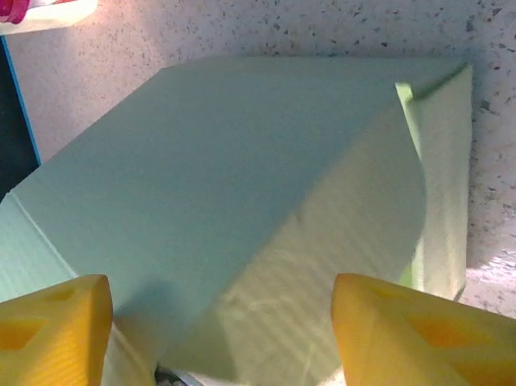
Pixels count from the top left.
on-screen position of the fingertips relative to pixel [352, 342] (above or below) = above
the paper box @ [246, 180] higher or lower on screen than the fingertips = higher
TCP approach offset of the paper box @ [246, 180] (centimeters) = 4
